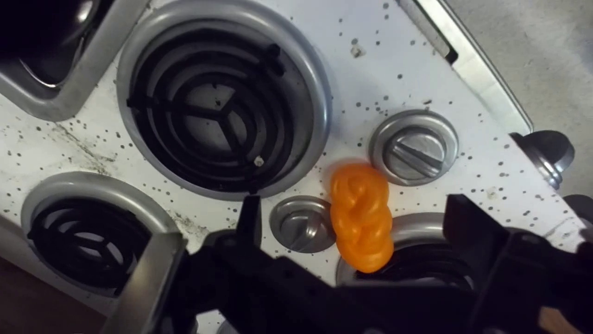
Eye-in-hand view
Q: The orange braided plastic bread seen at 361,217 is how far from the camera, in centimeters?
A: About 21.4 cm
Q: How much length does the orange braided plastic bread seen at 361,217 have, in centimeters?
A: About 7.5 cm
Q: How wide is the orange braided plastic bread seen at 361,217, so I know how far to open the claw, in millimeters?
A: About 40 mm
